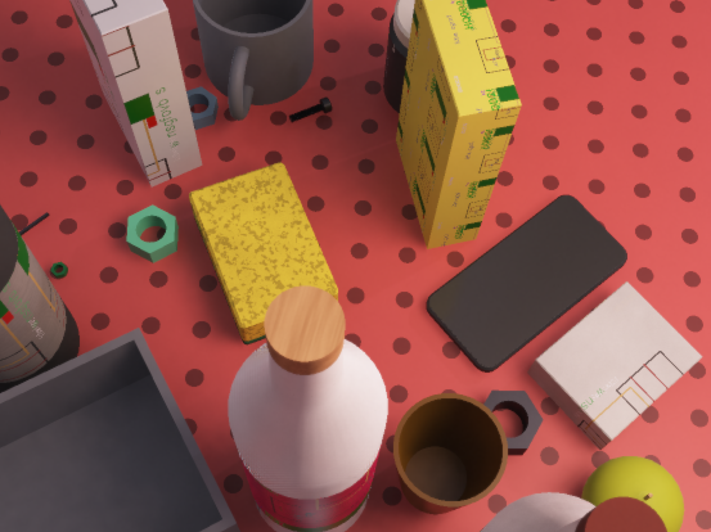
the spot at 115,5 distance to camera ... 0.574m
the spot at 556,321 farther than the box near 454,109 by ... 0.139m
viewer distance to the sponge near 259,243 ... 0.678m
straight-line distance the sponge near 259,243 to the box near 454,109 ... 0.181m
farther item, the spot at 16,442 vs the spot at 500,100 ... the spot at 16,442
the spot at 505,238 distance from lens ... 0.717m
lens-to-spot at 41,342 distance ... 0.614m
